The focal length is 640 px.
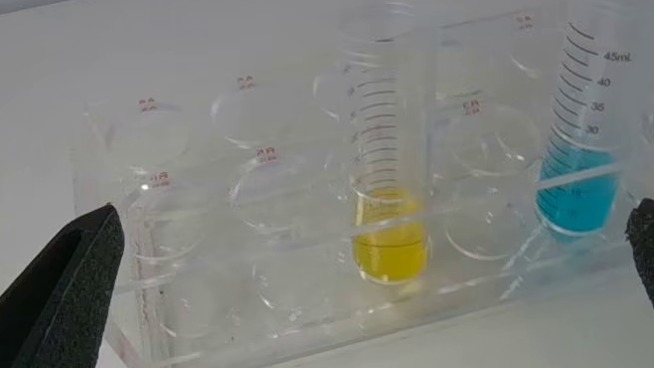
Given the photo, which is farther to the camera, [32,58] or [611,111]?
[32,58]

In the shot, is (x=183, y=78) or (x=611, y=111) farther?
(x=183, y=78)

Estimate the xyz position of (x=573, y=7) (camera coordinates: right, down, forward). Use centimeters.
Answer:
(7.4, -5.2, 19.7)

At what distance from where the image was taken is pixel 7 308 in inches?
3.46

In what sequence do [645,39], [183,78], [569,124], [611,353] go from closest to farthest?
1. [645,39]
2. [569,124]
3. [611,353]
4. [183,78]

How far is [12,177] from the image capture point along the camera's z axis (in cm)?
31.0

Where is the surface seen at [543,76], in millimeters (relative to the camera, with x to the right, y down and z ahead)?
(112, -55, 338)

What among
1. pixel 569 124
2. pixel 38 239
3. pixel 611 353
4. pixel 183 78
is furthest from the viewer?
pixel 183 78

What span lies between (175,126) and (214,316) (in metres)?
0.110

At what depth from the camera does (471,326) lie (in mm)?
257

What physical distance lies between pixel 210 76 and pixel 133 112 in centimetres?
4.5

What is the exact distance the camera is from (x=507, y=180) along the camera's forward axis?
29.6cm

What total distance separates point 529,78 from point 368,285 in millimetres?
148

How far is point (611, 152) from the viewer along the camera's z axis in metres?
0.214

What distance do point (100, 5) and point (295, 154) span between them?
16.5 cm

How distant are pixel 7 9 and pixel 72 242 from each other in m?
0.339

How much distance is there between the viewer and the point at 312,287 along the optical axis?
10.51 inches

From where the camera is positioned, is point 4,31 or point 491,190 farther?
point 4,31

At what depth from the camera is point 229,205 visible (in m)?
0.294

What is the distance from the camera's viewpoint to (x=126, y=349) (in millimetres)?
252

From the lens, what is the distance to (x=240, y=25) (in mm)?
370

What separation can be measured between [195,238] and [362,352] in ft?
0.297

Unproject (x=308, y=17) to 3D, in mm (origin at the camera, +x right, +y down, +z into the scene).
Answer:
(-10, -93, 372)
